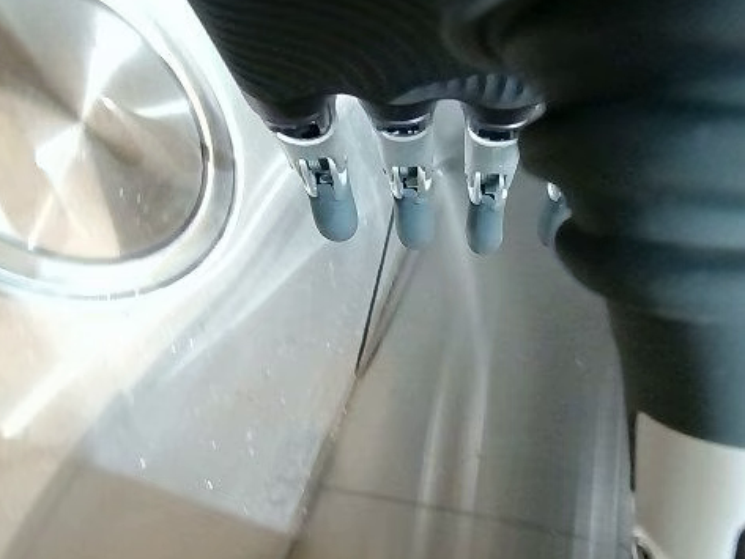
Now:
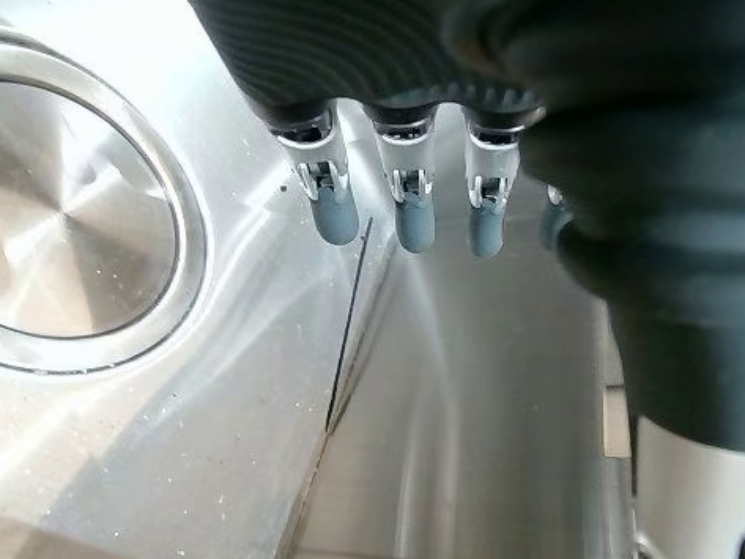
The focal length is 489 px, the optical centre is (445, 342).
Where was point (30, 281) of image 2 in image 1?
[51, 198]
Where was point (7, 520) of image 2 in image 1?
[32, 443]
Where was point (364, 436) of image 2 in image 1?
[393, 381]
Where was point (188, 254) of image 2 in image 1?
[215, 180]
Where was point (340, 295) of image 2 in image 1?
[375, 236]
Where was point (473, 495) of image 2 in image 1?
[502, 448]
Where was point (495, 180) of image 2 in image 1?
on the gripper
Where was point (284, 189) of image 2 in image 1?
hidden
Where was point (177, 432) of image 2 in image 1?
[204, 365]
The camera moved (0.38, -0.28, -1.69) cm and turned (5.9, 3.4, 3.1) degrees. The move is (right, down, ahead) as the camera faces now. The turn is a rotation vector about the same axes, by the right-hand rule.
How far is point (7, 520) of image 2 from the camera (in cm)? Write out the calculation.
Same point in image 1: (32, 443)
Lens distortion: small
With the camera's turn undone = (32, 443) rotated by (-5.9, -3.4, -3.1) degrees = (-26, 529)
Disparity in x = -26 − 7 = -33 px
Pixels from centre = -26 − 445 = -471 px
Depth = (focal length × move right − pixels from centre × move ahead) ÷ disparity = (489 × 0.38 − (-471) × (-1.69)) ÷ (-33) = (185.82 − 795.99) ÷ (-33) = -610.17 ÷ (-33) = 18.5 cm
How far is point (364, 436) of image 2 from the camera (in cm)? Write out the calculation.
Same point in image 1: (393, 381)
Lens distortion: small
With the camera's turn undone = (393, 381) rotated by (-5.9, -3.4, -3.1) degrees = (366, 436)
Disparity in x = 366 − 364 = 2 px, too small to triangulate
Depth by eye ≈ 36.4 cm
